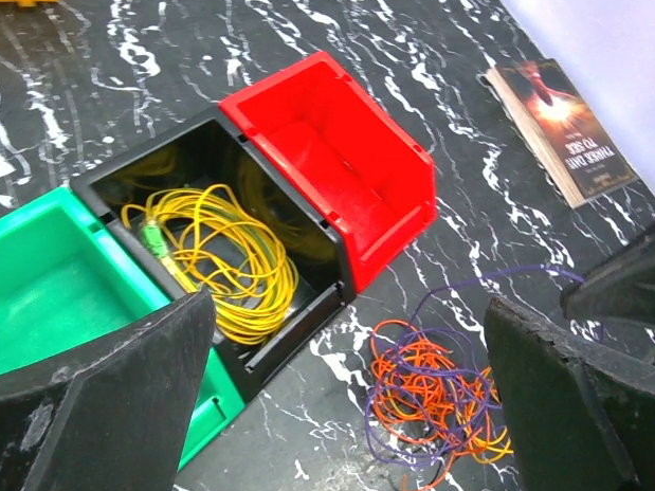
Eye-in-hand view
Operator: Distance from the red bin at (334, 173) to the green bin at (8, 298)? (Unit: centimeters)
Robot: Approximately 28.2 cm.
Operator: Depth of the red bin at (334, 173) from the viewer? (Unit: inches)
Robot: Approximately 17.8 in.
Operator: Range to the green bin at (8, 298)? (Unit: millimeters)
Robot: Approximately 323 mm.
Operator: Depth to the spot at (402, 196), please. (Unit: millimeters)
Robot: Approximately 425 mm.
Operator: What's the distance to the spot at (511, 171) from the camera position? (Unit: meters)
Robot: Approximately 0.536 m.
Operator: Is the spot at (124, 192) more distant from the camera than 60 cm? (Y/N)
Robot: N.
